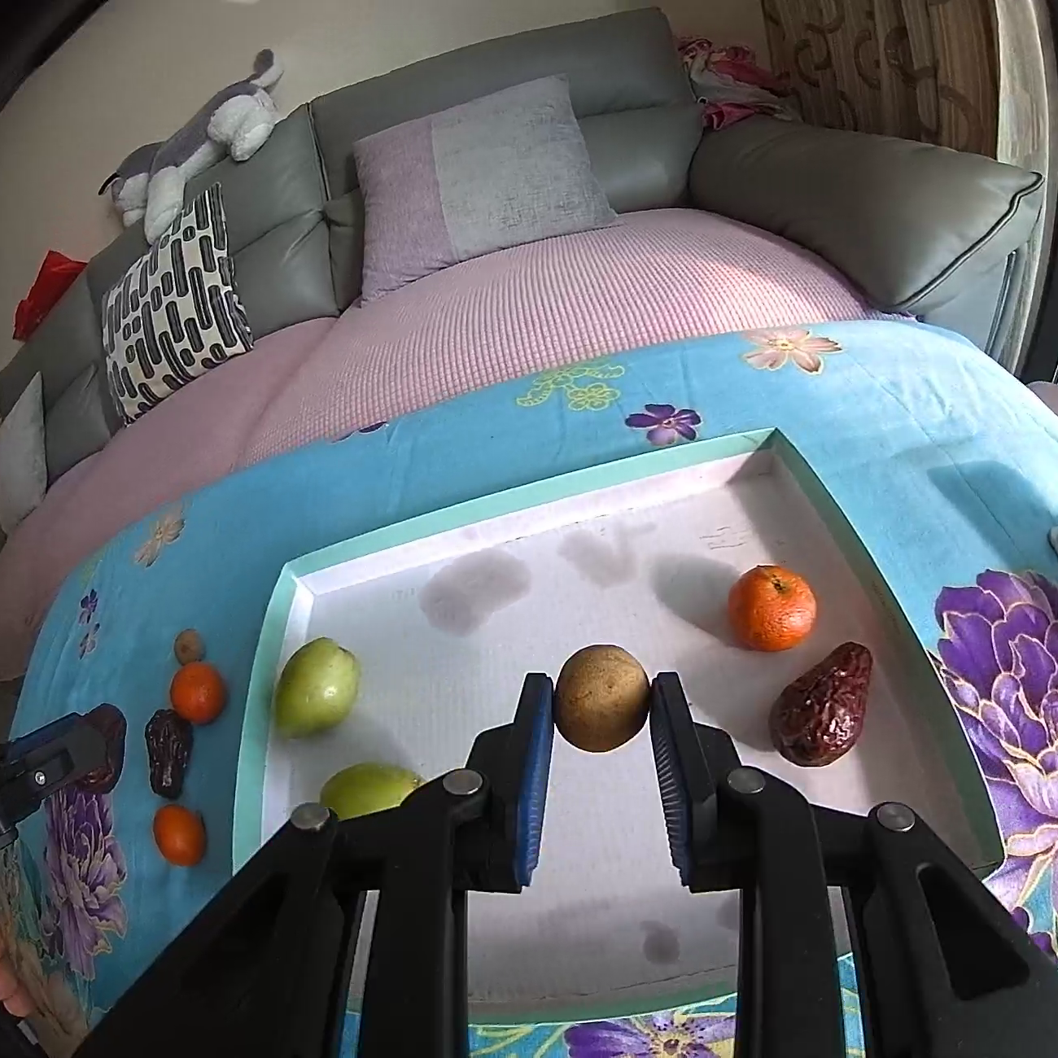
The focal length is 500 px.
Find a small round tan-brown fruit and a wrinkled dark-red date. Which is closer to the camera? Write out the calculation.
Small round tan-brown fruit: at (600, 703), depth: about 11.3 cm
Wrinkled dark-red date: at (817, 718), depth: about 15.2 cm
Comparison: 11.3 < 15.2
Answer: small round tan-brown fruit
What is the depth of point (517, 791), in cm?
7.8
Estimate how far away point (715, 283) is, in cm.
44.0
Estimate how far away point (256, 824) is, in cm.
16.8
